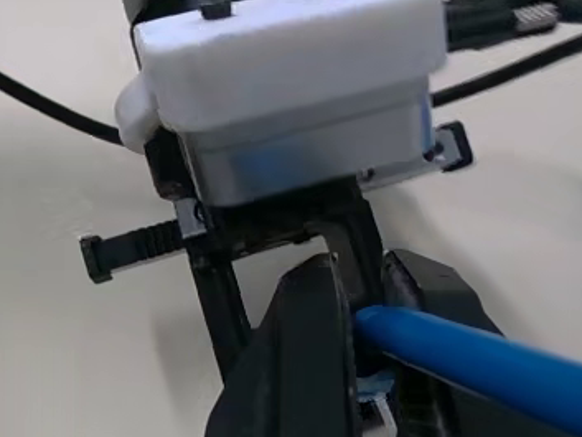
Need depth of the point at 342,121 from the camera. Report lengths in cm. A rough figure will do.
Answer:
11 cm.
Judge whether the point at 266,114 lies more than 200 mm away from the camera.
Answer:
No.
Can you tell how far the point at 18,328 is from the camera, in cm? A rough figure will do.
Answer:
23 cm.
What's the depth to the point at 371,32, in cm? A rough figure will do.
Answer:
10 cm.
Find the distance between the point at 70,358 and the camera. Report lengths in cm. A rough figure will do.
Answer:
22 cm.
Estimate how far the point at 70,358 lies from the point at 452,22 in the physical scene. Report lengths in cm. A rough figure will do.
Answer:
17 cm.
